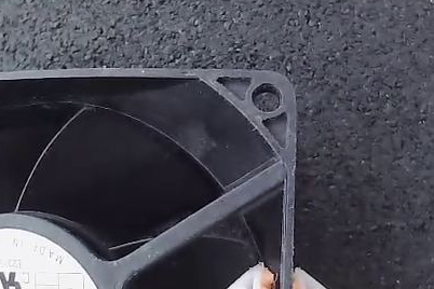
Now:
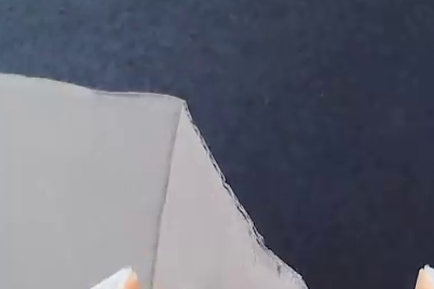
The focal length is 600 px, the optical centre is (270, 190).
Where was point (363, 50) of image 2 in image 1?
out of view
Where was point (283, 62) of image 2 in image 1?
out of view
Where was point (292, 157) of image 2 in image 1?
out of view
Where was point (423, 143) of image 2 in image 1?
out of view
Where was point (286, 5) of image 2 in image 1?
out of view
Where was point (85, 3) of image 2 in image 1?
out of view
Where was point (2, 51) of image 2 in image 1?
out of view
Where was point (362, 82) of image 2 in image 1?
out of view
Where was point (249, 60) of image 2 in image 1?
out of view
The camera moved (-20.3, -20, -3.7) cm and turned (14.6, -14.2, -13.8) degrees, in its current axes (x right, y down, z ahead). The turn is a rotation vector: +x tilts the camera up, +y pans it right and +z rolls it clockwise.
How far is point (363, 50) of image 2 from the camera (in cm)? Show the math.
Match in image 1: out of view, so can't triangulate
Depth by eye ≈ 33.6 cm
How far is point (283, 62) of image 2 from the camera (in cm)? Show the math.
Match in image 1: out of view, so can't triangulate
Depth by eye ≈ 34.0 cm
